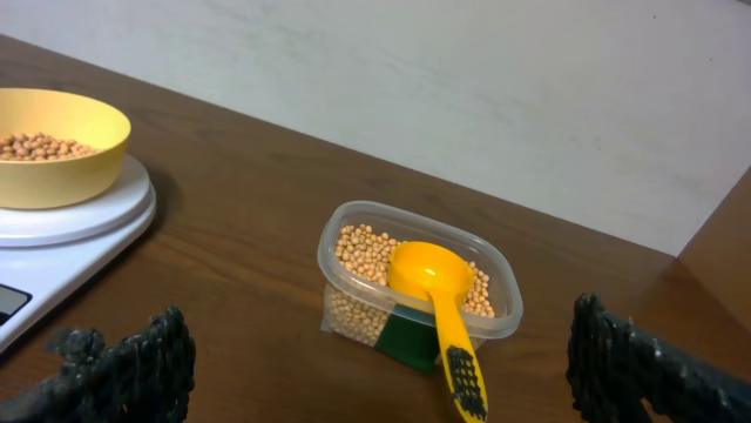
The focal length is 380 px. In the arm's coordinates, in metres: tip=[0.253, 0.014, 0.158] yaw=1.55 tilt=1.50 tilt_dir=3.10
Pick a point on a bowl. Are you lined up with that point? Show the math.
Bowl: at (51, 183)
Spot straight below the gripper: below the picture
Offset right in the picture ≈ -0.195 m
Offset up in the picture ≈ 0.157 m
Picture right, in the arm's axes = (cos(yaw), sin(yaw)) = (cos(1.55), sin(1.55)) = (0.021, 1.000)
Picture up, in the arm's axes = (-sin(yaw), cos(yaw)) = (-1.000, 0.021)
Move = offset right × picture right + offset up × picture up = -0.195 × (0.021, 1.000) + 0.157 × (-1.000, 0.021) = (-0.161, -0.192) m
New position = tip + move = (0.253, 0.014) + (-0.161, -0.192) = (0.092, -0.178) m
Distance to move = √((-0.161)² + (-0.192)²) = 0.251 m
Lined up (within 0.02 m)? 0.251 ≥ 0.02, so no
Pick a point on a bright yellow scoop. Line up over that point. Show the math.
Bright yellow scoop: at (415, 277)
Spot straight below the gripper: below the picture
Offset right in the picture ≈ 0.059 m
Offset up in the picture ≈ 0.156 m
Picture right, in the arm's axes = (cos(yaw), sin(yaw)) = (cos(1.55), sin(1.55)) = (0.021, 1.000)
Picture up, in the arm's axes = (-sin(yaw), cos(yaw)) = (-1.000, 0.021)
Move = offset right × picture right + offset up × picture up = 0.059 × (0.021, 1.000) + 0.156 × (-1.000, 0.021) = (-0.155, 0.062) m
New position = tip + move = (0.253, 0.014) + (-0.155, 0.062) = (0.098, 0.076) m
Distance to move = √((-0.155)² + 0.062²) = 0.167 m
Already lined up (within 0.02 m)? 0.167 ≥ 0.02, so no
